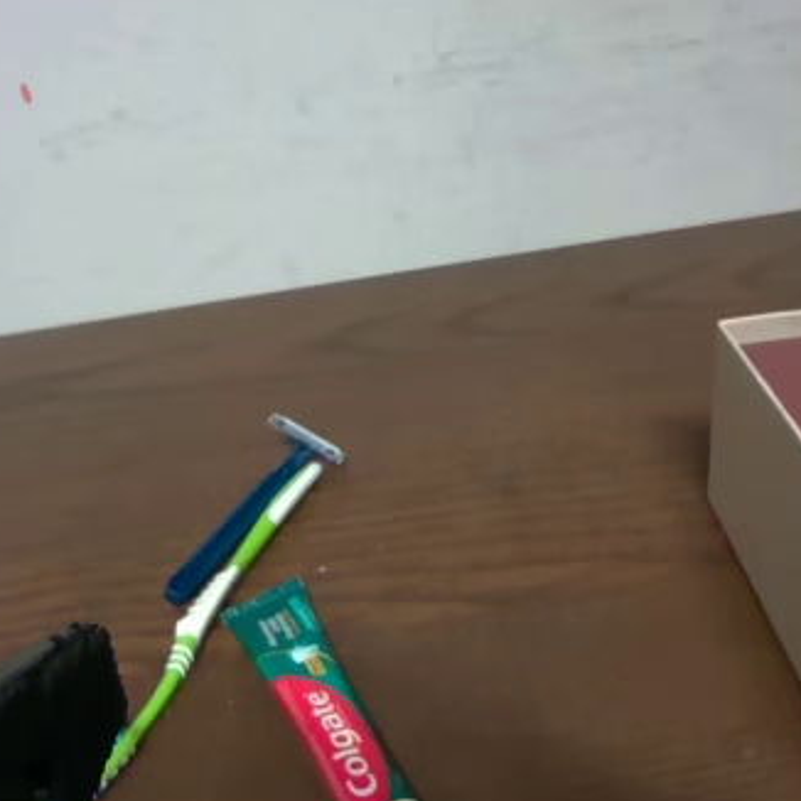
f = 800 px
### Judging by the camera view, is the toothpaste tube at (271, 622) farther away than 13 cm from the gripper's fingertips, straight-line?
yes

### From the camera's view, does the gripper sit left or right of the green toothbrush at (195, 620)?
right

